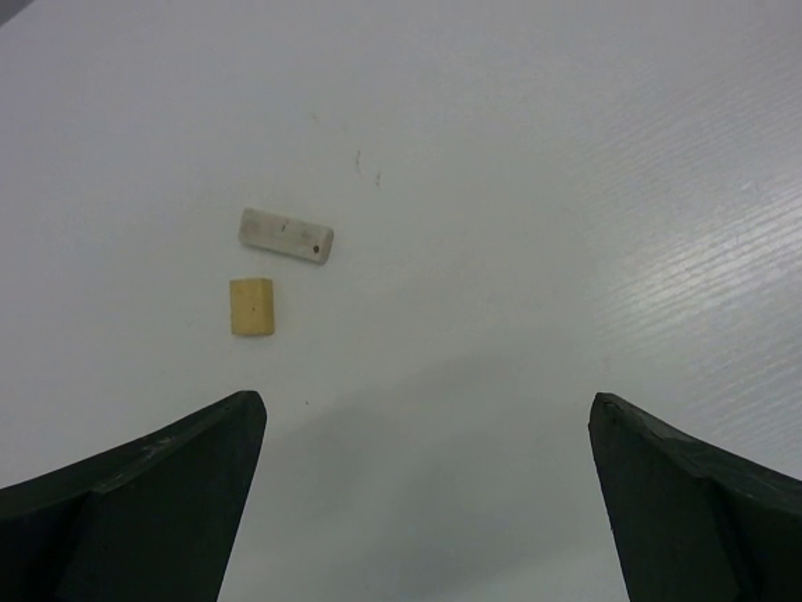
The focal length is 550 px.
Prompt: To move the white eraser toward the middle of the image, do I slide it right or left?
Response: right

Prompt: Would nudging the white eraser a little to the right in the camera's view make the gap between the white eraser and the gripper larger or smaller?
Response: smaller

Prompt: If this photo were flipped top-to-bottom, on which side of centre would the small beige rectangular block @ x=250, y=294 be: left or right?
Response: left

